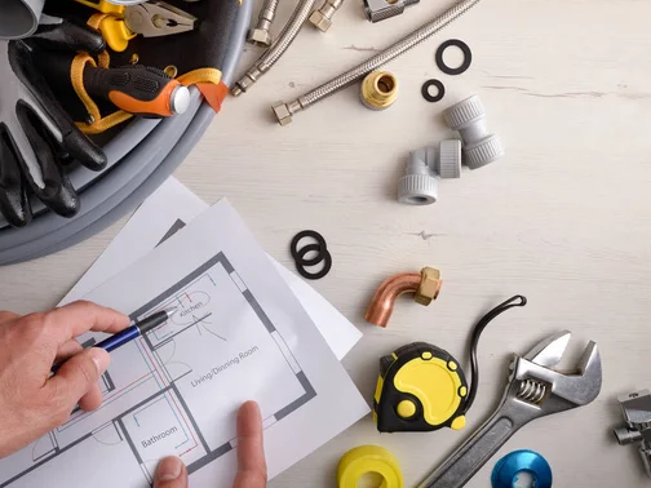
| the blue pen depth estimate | 84.3 centimetres |
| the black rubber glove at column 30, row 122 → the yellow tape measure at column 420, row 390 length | 37.1 centimetres |
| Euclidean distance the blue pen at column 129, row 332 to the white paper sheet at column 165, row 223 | 9.7 centimetres |
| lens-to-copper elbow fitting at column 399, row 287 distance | 85.5 centimetres |
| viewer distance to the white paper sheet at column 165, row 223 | 87.8 centimetres |
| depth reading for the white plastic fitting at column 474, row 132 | 85.8 centimetres |
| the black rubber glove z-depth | 81.7 centimetres |
